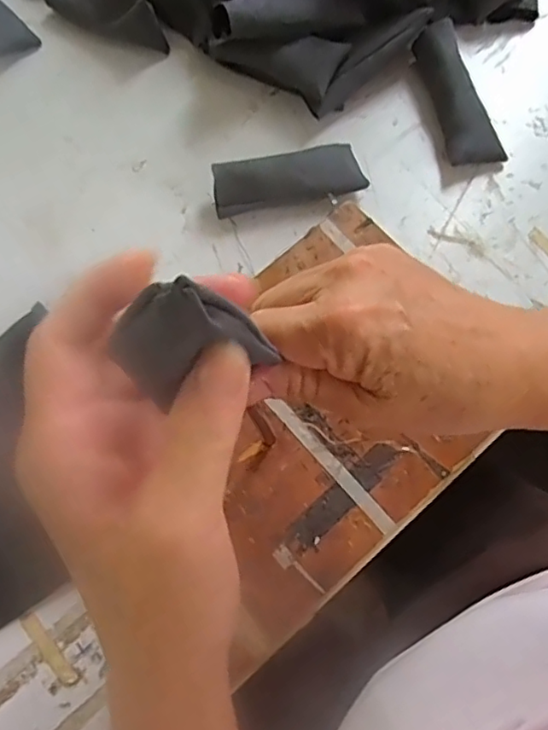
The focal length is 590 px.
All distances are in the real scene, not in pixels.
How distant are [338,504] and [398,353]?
0.18 meters

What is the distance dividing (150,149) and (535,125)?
28.6cm

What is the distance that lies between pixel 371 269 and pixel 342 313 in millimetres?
26

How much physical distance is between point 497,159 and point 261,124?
0.17m

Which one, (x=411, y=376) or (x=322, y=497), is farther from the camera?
(x=322, y=497)

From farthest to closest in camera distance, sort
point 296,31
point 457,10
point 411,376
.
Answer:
point 457,10 → point 296,31 → point 411,376

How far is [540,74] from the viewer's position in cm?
44.4

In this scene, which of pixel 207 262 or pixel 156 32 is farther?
pixel 156 32

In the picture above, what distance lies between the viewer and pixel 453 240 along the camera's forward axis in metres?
0.41

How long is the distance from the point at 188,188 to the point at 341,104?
132 mm

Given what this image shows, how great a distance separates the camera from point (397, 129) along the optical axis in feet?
1.42

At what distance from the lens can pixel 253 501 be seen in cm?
35.7

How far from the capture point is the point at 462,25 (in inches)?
17.76

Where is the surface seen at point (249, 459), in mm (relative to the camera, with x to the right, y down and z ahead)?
(-15, 58, 363)

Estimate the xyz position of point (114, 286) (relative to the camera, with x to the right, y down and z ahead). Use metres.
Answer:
(-0.048, -0.024, 0.176)

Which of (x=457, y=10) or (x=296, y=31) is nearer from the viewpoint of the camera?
(x=296, y=31)

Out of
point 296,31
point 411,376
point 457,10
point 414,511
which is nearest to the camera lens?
point 411,376

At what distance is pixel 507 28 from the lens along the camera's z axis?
1.493ft

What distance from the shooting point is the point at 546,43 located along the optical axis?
45.4 centimetres

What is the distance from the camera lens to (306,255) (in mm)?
398

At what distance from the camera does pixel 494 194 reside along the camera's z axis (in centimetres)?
42.0

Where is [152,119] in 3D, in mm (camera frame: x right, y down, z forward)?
(-92, -186, 445)

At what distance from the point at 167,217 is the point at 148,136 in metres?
0.07
